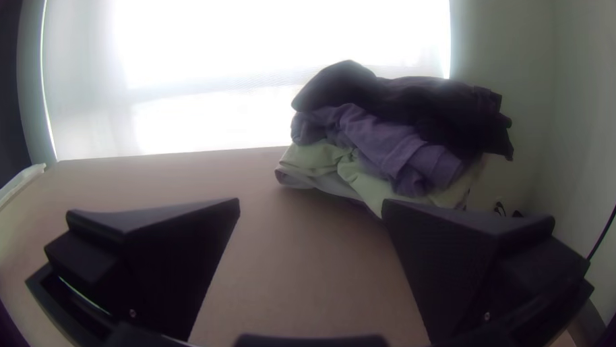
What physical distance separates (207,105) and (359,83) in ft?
2.013

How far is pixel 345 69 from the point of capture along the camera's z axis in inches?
10.79

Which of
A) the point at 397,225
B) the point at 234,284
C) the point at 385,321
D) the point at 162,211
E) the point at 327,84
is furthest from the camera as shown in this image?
the point at 327,84

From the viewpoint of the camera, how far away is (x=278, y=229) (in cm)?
30.0

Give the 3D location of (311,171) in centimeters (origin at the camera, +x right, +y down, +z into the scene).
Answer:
(0.5, -0.2, 32.9)

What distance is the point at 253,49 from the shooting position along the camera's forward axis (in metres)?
0.642

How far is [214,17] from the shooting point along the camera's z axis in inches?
22.84

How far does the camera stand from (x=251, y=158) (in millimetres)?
504

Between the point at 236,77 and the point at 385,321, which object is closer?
the point at 385,321

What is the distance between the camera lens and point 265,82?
2.271ft

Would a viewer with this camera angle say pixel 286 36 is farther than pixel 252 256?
Yes

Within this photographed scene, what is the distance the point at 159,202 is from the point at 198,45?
553 millimetres

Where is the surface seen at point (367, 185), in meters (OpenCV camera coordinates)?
(0.068, 0.015, 0.261)

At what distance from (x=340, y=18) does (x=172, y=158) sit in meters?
0.647

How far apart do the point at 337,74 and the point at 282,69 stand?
464 millimetres

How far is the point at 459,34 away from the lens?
578 millimetres

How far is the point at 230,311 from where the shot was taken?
0.186m

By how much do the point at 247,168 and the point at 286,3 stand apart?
533mm

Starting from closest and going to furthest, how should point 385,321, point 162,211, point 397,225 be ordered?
point 162,211 → point 397,225 → point 385,321

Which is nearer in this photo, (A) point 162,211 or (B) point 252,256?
(A) point 162,211

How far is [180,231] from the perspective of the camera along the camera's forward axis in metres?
0.060

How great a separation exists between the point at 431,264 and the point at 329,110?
264 millimetres

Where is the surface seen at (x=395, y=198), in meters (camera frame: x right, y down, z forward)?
(0.091, 0.027, 0.229)
